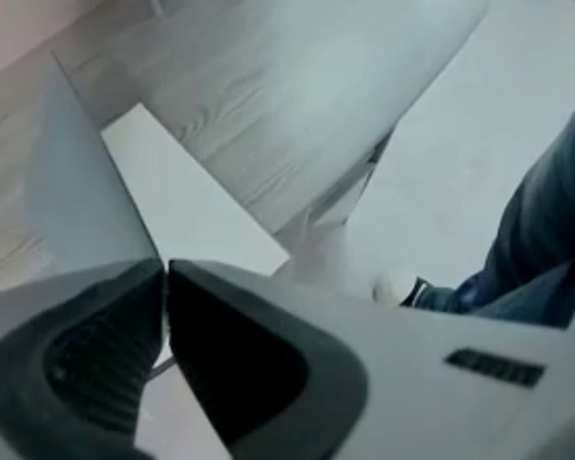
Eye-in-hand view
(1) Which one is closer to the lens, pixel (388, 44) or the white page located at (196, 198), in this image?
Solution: The nearer one is the white page located at (196, 198).
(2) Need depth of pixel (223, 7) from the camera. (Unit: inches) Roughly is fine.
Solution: Around 13 inches.
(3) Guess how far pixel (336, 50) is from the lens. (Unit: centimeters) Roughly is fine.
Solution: 31 centimeters from the camera.
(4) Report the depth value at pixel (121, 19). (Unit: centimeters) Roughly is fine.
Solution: 33 centimeters, roughly.
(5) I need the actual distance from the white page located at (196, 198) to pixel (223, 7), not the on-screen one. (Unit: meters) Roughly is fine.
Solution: 0.28 meters
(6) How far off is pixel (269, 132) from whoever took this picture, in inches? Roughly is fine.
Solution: 11 inches from the camera.
